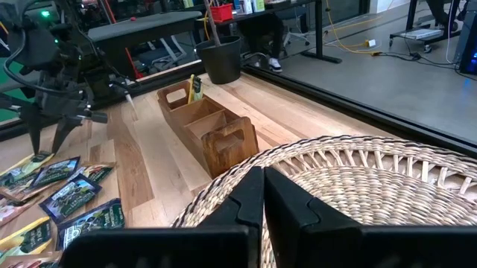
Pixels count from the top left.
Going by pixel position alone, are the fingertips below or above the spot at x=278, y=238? above
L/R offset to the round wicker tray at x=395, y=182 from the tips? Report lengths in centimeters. right 15.3 cm
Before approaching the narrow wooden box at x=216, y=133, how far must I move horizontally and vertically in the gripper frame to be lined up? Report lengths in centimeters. left 4.6 cm and down 5.4 cm
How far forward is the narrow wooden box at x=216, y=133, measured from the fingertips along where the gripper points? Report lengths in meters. about 0.198 m
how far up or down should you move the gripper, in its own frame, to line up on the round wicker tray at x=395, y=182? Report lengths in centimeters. down 8.3 cm
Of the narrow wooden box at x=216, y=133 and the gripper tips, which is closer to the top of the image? the narrow wooden box at x=216, y=133
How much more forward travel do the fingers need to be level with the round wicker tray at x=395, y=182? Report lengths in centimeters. about 12.8 cm
